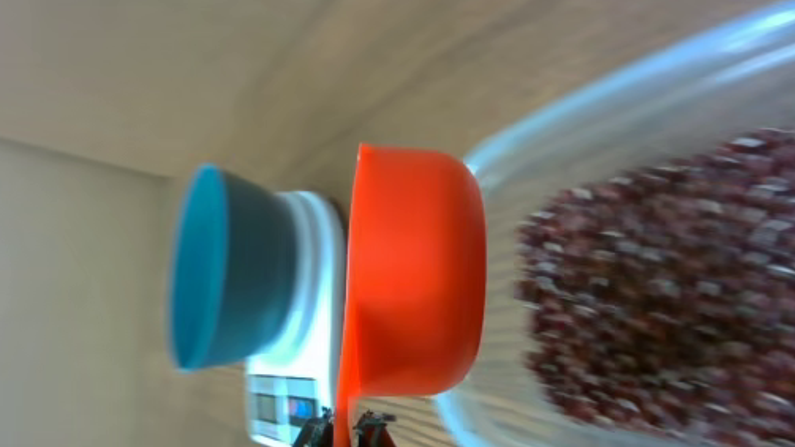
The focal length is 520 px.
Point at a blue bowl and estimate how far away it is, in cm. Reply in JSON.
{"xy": [233, 267], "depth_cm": 34.8}
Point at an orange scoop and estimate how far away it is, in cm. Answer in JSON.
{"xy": [416, 226], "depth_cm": 10.4}
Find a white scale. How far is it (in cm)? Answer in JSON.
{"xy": [293, 368], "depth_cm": 41.8}
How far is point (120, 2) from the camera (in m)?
0.55
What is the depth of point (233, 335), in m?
0.37
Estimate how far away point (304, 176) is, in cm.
51.3
